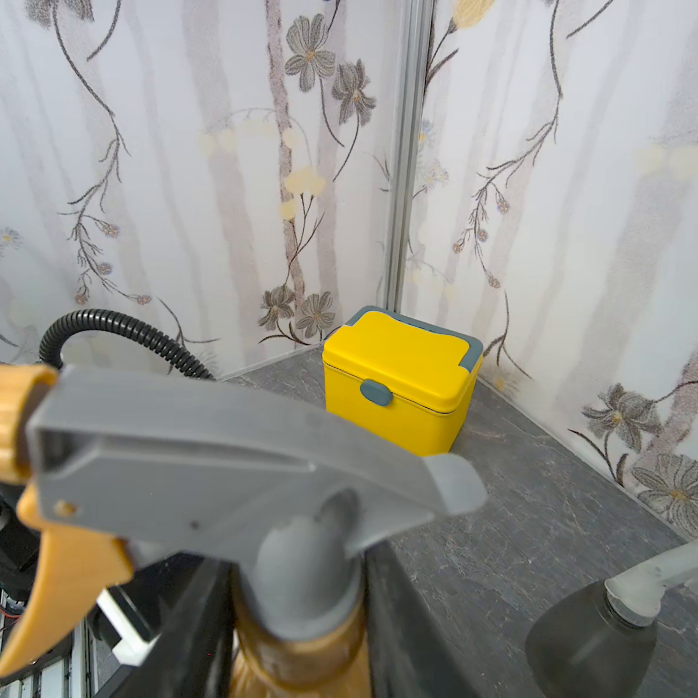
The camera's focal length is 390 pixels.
Prompt: In the wrist cam view, is the whitish nozzle up or down from where the gripper points, and by how much in centimeters?
Response: 21.0 centimetres down

Prompt: would 8.6 centimetres of forward travel leave the gripper short of the whitish nozzle
Response: yes

Prompt: I'm aiming for the whitish nozzle: left or right from here?
Response: right

